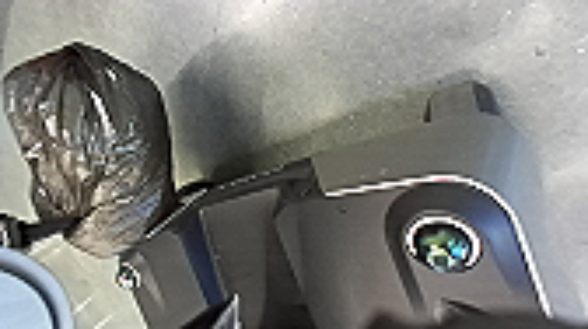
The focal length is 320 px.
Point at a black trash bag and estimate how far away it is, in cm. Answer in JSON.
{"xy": [85, 106], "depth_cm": 44.9}
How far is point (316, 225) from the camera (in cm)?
33.0
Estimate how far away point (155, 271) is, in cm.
54.5
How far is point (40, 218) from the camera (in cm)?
53.8
